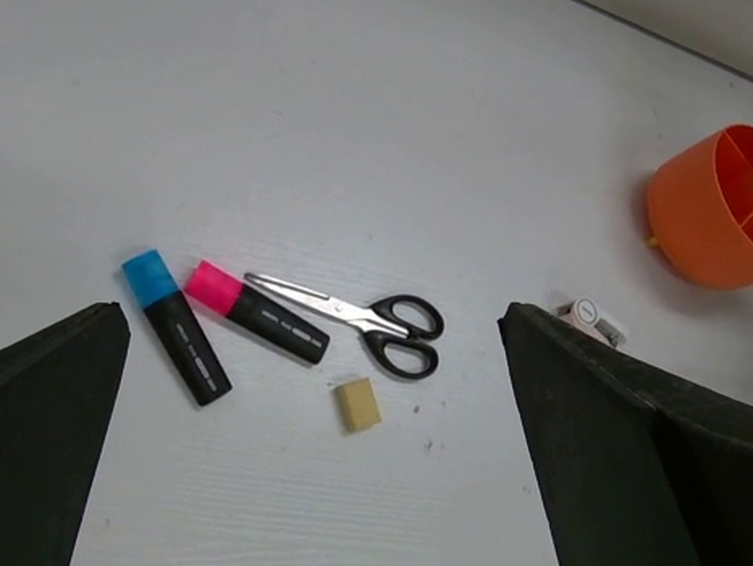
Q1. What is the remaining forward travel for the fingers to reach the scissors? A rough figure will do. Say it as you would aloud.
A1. Seventeen centimetres

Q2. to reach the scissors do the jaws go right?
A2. Yes

